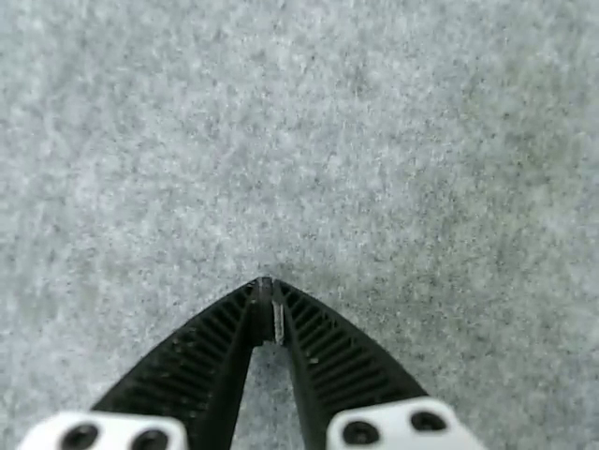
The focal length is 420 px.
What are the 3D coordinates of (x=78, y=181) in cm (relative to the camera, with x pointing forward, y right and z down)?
(13.5, -6.6, -1.2)

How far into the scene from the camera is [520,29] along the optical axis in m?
0.138

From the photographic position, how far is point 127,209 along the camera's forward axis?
13.4cm

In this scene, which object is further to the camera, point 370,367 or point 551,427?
point 551,427

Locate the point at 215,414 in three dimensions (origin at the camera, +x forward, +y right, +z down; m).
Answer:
(0.082, -0.014, 0.037)

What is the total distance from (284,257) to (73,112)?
0.082 meters

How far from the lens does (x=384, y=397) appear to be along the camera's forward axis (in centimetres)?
8.2

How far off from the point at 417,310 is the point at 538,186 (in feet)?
0.179

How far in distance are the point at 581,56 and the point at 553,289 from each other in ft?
0.247

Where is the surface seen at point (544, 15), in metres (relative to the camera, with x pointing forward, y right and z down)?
(0.138, 0.083, -0.066)

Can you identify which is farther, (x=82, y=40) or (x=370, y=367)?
(x=82, y=40)

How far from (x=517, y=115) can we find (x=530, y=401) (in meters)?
0.088

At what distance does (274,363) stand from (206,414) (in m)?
0.053

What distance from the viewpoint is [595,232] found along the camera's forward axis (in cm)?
13.3

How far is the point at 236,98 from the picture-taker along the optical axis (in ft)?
0.448

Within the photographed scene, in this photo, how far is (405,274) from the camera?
0.132 metres

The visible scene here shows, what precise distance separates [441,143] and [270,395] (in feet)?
0.308

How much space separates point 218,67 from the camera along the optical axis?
0.137m

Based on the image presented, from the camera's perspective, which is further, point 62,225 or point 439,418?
point 62,225

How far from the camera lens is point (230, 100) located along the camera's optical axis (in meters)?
0.137

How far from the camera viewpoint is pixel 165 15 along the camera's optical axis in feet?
0.456
